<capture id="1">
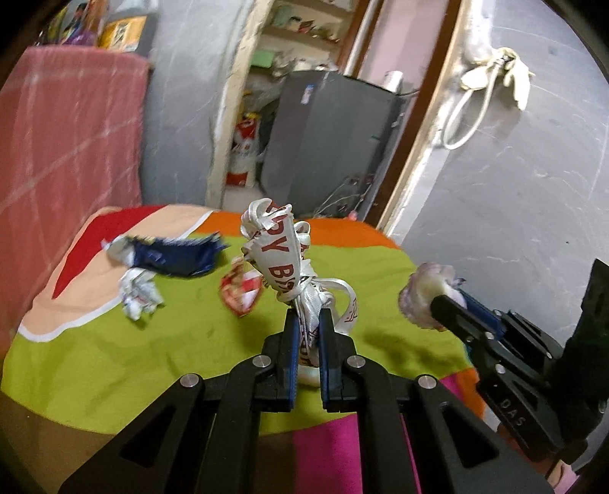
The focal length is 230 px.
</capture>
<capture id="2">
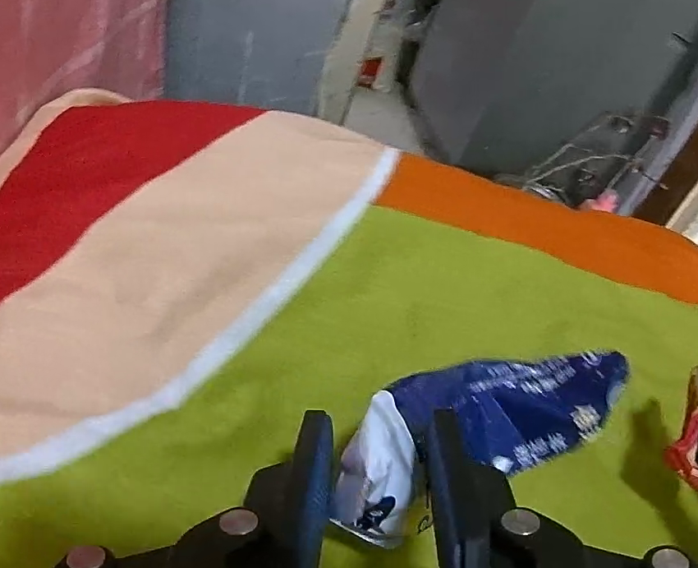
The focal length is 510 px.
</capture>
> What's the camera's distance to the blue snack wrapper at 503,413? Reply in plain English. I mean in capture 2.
141 mm, roughly.
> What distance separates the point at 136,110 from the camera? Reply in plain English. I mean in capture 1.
Somewhere near 323 mm.
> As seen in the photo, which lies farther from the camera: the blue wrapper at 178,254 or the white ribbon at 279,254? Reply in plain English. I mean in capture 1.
I think the blue wrapper.
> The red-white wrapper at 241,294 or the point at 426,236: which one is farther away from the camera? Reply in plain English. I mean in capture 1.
The point at 426,236, it's more distant.
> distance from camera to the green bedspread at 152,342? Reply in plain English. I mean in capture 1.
About 146 mm.
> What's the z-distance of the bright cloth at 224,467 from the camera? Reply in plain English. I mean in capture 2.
About 128 mm.
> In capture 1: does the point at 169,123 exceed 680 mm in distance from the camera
no
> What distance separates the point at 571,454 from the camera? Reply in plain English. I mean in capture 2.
Roughly 165 mm.
